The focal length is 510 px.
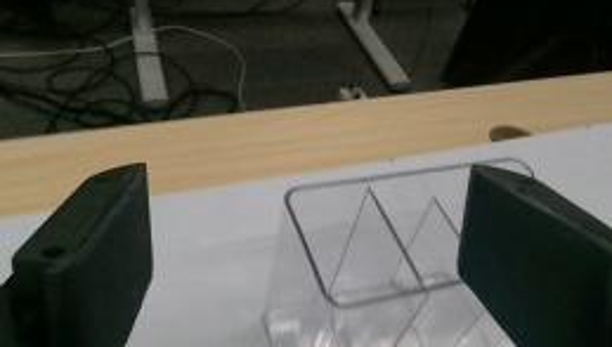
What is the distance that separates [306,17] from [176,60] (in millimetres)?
537

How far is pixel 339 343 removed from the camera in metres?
0.216

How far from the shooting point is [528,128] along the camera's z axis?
0.501 m

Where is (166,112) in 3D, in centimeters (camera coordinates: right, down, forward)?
(-38.0, -16.6, 138.0)

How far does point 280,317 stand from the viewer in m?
0.290

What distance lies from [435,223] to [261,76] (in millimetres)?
1339

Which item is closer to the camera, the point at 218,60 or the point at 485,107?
the point at 485,107

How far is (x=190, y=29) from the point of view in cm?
168.7

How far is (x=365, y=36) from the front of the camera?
5.716ft

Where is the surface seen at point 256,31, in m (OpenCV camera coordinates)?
(-0.169, -0.474, 1.735)

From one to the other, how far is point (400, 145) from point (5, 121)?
1186 mm

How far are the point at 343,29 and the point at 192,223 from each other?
1612 millimetres

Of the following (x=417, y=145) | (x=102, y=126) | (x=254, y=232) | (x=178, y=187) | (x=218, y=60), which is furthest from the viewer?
(x=218, y=60)

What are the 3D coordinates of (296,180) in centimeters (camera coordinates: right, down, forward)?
(-0.7, 0.5, 37.4)

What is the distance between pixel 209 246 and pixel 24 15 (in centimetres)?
145.6

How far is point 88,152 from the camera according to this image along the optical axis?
0.389m

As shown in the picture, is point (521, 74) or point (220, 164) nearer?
point (220, 164)

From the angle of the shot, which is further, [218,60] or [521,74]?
[218,60]

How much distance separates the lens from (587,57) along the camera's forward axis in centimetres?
132.9

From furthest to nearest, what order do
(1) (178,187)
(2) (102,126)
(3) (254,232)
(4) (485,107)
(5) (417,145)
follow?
1. (2) (102,126)
2. (4) (485,107)
3. (5) (417,145)
4. (1) (178,187)
5. (3) (254,232)

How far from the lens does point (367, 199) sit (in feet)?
0.803

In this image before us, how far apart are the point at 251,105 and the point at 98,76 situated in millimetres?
451

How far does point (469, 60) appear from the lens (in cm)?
148.8
